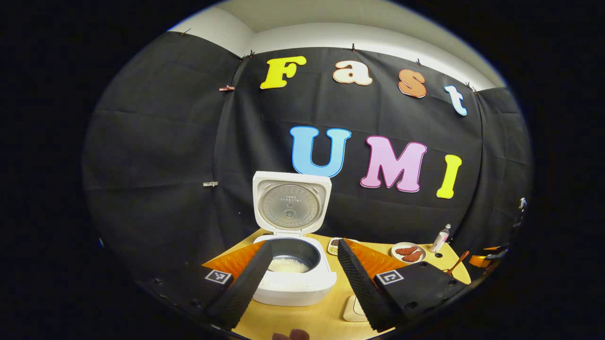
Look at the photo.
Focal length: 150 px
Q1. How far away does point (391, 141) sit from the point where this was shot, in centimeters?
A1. 66.7 cm

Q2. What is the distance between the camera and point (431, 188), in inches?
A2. 22.9 in

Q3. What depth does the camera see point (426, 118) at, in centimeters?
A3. 56.5 cm

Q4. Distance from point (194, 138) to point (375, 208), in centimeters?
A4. 111.2 cm

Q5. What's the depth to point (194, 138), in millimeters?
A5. 691 mm

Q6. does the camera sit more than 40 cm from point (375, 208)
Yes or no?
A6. yes

